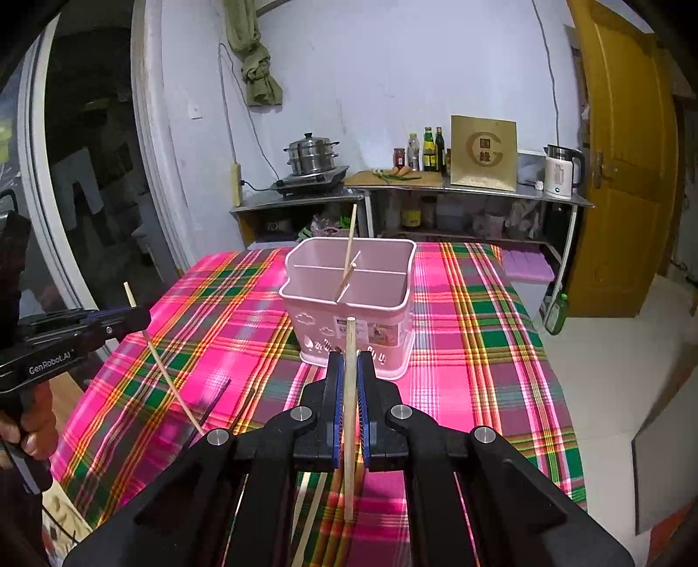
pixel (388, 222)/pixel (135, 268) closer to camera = pixel (388, 222)
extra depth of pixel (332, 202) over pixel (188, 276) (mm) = 523
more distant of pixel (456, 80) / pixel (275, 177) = pixel (275, 177)
